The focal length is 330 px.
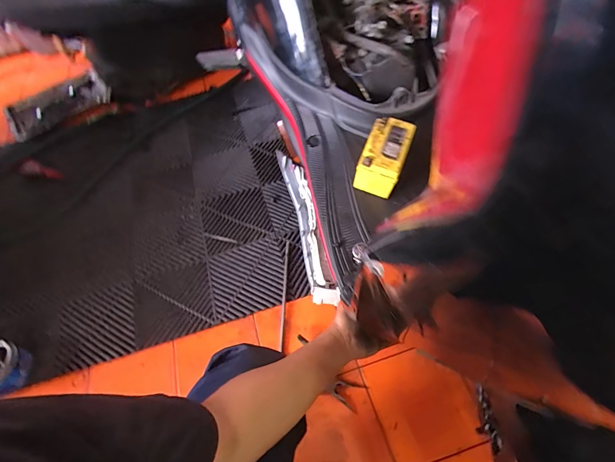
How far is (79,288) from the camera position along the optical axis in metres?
0.929

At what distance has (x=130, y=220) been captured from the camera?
104.6 centimetres

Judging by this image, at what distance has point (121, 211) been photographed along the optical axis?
3.525 ft

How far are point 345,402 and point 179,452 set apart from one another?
1.536 feet

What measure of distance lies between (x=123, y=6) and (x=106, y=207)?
693 mm

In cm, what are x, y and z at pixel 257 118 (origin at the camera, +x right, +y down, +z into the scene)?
(-18.7, -41.8, 122.5)

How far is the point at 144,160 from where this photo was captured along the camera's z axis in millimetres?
1140

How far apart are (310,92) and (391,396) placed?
0.650 metres

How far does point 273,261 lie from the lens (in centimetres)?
89.1

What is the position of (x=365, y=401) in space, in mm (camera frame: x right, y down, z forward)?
(122, 358, 693)

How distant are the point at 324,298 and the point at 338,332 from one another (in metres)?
0.211

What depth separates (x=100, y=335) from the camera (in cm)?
83.6

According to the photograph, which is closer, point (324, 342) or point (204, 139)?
point (324, 342)

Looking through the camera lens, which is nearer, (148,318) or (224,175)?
(148,318)

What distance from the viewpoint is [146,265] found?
91.6 cm

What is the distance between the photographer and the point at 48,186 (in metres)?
1.184

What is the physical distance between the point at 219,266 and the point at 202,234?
0.421 feet

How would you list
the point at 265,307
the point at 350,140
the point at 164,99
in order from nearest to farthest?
the point at 350,140, the point at 265,307, the point at 164,99

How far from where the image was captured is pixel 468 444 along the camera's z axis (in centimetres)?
63.1

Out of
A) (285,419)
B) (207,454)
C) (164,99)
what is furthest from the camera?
(164,99)

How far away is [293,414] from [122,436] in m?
0.212

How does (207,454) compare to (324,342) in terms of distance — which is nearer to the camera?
(207,454)

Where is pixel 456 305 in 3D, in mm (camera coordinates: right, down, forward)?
(145, 73, 323)
